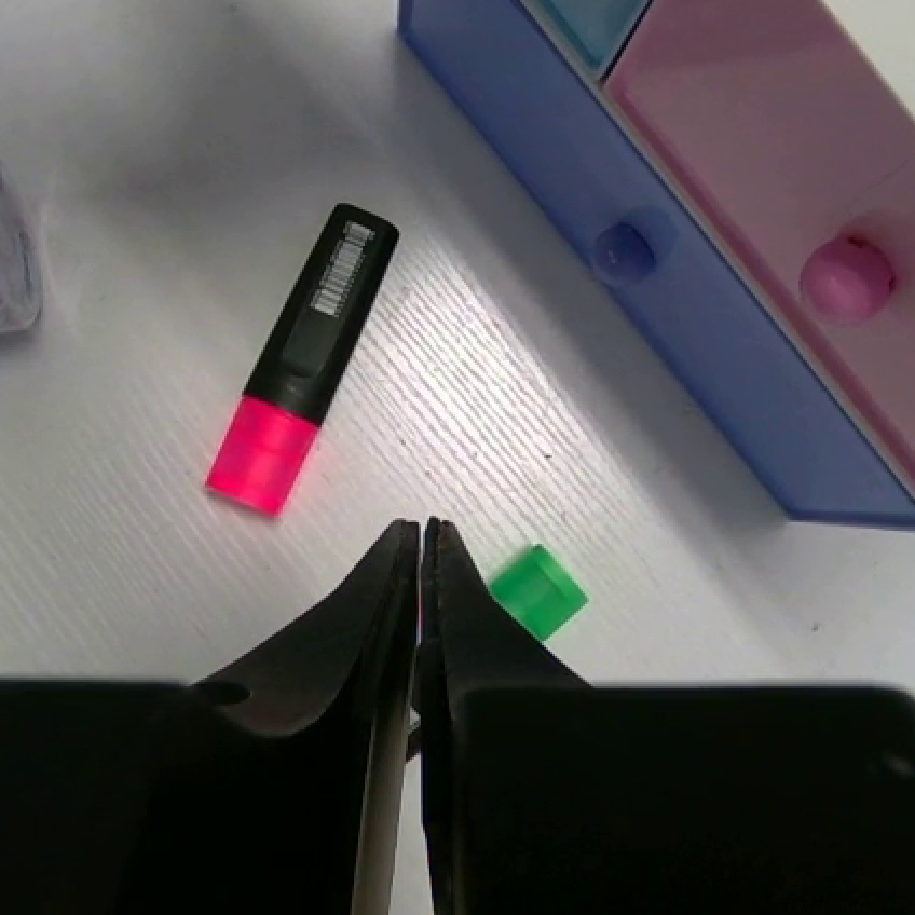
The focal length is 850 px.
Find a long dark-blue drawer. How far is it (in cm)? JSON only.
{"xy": [631, 305], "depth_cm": 29.3}
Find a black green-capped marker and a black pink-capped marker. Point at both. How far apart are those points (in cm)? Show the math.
Black green-capped marker: pixel (531, 588), depth ≈ 27.8 cm
Black pink-capped marker: pixel (303, 361), depth ≈ 27.2 cm
Gap in the image plane ≈ 10.5 cm
Depth gap = 27.8 − 27.2 = 0.6 cm
Distance = √(gap in the image plane² + depth gap²) = √(10.5² + 0.6²) = 10.5 cm
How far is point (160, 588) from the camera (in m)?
0.276
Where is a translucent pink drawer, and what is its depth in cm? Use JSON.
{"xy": [849, 178], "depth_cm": 17.5}
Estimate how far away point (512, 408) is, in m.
0.294
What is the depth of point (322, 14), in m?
0.295
